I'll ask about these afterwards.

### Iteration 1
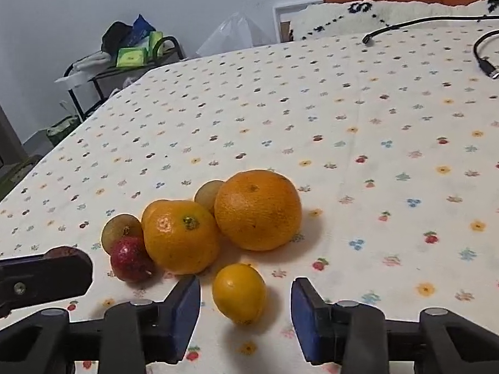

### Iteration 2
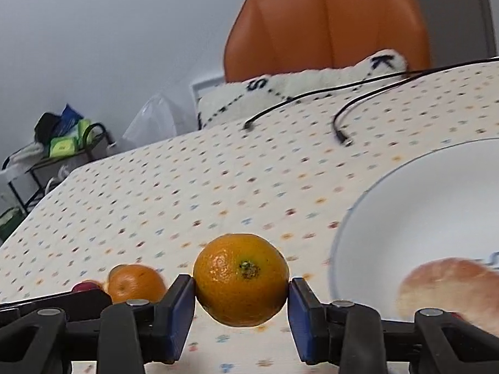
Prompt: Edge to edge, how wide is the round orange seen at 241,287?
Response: 3.1 cm

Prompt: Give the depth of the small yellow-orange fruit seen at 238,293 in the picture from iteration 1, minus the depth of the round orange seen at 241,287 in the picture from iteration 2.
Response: 4.3 cm

